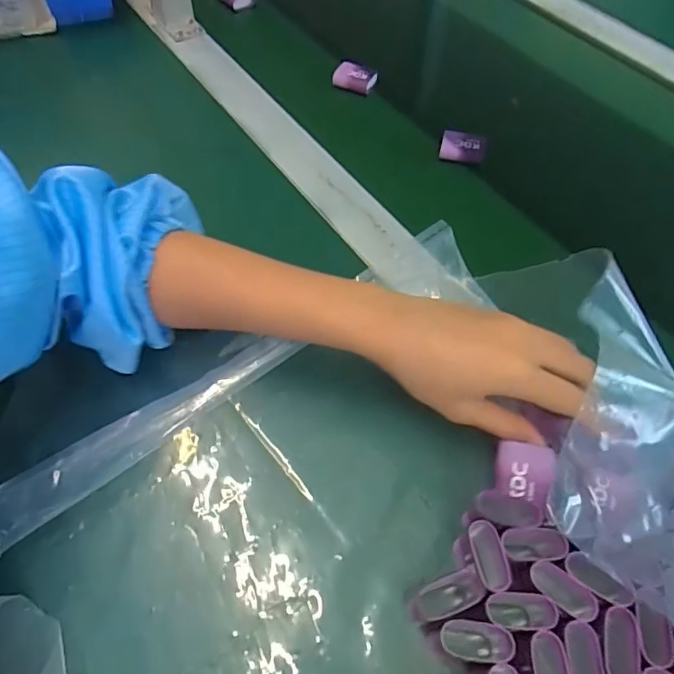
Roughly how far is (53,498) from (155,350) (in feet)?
0.371

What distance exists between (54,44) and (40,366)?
475 millimetres

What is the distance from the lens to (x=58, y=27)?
24.20 inches

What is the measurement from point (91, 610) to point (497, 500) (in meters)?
0.234

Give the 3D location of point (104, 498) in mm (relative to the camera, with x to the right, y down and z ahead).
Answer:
(-142, 99, 315)

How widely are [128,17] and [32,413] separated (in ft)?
1.784

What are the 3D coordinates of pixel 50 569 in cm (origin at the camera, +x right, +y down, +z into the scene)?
(-16.4, 13.3, 29.4)

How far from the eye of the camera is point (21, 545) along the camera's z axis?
29.4cm

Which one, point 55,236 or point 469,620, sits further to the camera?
point 55,236

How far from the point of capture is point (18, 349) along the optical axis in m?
0.262

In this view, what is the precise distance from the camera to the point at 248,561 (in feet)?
0.988

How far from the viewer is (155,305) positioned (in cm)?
32.6

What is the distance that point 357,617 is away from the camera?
28.6 centimetres

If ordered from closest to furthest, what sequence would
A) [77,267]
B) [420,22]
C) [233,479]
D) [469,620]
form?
1. [469,620]
2. [77,267]
3. [233,479]
4. [420,22]

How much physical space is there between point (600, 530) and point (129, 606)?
26.0 cm

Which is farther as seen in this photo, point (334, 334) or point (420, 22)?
point (420, 22)

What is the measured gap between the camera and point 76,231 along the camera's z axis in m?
0.294

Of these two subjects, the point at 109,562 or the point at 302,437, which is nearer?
the point at 109,562

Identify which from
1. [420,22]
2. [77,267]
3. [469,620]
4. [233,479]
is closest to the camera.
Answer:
[469,620]

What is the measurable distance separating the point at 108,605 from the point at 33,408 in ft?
0.440

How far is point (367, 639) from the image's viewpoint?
0.922 feet

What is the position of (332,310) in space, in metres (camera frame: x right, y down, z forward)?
(-0.002, -0.016, 0.302)

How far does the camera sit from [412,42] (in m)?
0.921
